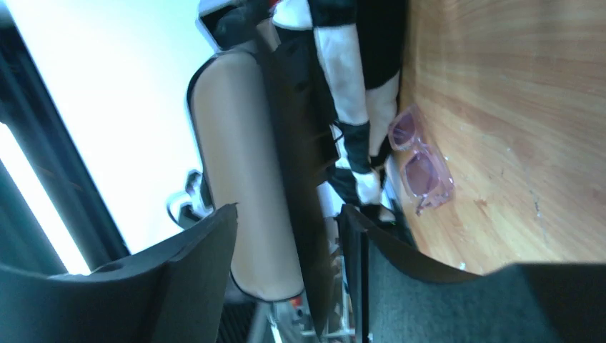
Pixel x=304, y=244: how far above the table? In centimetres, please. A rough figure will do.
Approximately 12 cm
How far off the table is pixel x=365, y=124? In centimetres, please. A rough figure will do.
Approximately 6 cm
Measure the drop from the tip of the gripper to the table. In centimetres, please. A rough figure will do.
Approximately 12 cm
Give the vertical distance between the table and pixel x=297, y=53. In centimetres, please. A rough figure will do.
Approximately 12 cm
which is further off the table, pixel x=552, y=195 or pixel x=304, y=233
Pixel x=304, y=233
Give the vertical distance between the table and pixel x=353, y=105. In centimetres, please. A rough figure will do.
Approximately 7 cm
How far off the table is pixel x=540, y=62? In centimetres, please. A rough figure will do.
Approximately 0 cm
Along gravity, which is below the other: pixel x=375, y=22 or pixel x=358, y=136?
Pixel x=375, y=22
